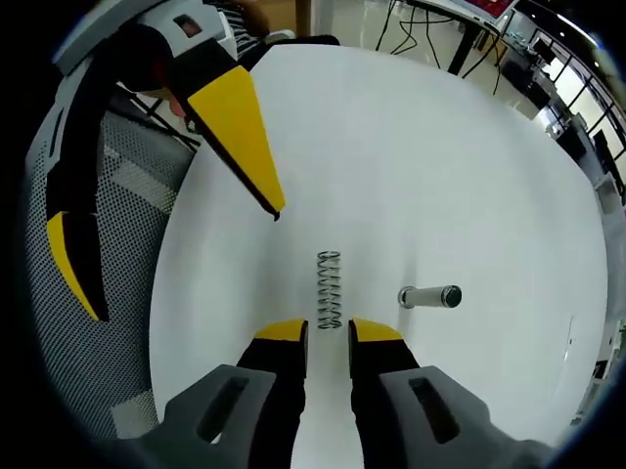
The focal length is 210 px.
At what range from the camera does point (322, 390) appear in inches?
4.55

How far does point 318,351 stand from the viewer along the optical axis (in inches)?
4.95

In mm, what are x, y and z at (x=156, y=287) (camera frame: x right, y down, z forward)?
(-147, 50, 136)

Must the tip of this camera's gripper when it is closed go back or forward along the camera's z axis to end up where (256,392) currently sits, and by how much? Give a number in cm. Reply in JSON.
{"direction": "back", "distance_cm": 7.8}

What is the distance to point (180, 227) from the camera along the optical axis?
6.04 inches

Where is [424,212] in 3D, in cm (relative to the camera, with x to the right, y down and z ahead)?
(8.8, -1.6, 15.9)

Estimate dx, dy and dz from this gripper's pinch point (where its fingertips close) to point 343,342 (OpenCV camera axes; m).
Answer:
(0.012, 0.014, 0.003)

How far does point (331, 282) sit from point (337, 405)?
0.313 feet

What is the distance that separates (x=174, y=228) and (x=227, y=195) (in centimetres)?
5.9

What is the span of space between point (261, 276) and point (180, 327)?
0.284 feet

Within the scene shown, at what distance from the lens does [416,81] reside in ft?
0.741

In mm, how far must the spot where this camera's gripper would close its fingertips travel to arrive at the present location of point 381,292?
46

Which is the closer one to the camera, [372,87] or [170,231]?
[170,231]

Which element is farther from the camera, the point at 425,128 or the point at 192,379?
the point at 425,128

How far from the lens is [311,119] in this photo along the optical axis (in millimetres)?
190

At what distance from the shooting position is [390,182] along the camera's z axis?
0.167m

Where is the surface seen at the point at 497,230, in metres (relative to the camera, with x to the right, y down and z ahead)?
(0.180, -0.002, 0.155)

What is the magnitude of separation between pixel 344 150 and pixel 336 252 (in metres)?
0.093

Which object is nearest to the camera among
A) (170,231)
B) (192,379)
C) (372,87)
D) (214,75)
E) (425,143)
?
(214,75)

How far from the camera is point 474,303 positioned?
134mm

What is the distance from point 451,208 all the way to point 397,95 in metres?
0.162

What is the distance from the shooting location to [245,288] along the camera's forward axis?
139 millimetres

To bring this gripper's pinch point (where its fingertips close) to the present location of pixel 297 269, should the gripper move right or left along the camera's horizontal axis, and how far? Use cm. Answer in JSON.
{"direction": "left", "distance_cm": 2.0}

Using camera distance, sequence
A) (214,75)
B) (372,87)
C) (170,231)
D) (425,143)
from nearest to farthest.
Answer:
(214,75) → (170,231) → (425,143) → (372,87)

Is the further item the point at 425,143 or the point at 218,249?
the point at 425,143

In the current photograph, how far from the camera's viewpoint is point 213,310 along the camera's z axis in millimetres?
133

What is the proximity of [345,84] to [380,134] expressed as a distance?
0.319ft
